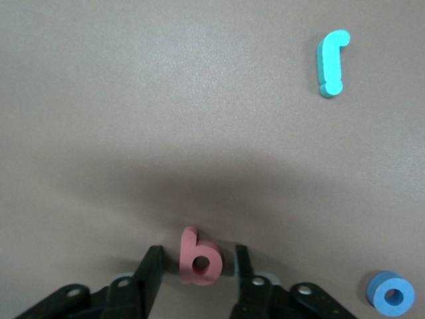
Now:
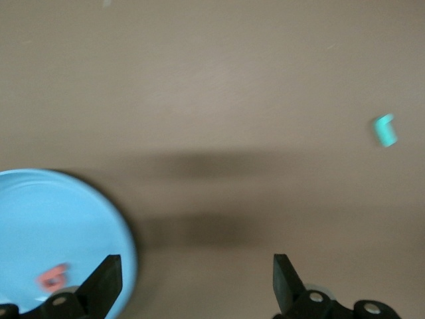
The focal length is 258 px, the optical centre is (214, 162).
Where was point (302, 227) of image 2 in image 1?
[113, 189]
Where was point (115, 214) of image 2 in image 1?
out of view
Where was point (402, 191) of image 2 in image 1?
[324, 198]
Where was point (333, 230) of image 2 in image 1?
[169, 220]
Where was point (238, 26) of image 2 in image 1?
out of view
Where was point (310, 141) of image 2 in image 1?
[183, 24]
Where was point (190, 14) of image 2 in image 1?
out of view
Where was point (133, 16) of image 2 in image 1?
out of view
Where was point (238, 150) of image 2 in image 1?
out of view
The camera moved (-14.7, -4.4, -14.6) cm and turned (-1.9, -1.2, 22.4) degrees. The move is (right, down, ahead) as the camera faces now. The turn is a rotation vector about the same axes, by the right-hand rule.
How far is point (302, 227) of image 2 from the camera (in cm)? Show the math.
Match in image 1: (113, 189)
Lens distortion: small
Corrected for the turn = (113, 189) rotated by (1.9, 1.2, -22.4) degrees = (136, 215)
Shift in x = 136 - 302 = -166 px
Pixels from centre = 136 - 214 = -78 px
Depth = (focal length * move right - pixels from centre * move ahead) / shift = (258 * (-14.7) - (-78) * (-14.6)) / (-166) = (-3792.6 - 1138.8) / (-166) = -4931.4 / (-166) = 29.7 cm
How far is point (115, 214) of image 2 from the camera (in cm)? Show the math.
Match in image 1: out of view, so can't triangulate
Estimated depth: about 26.8 cm
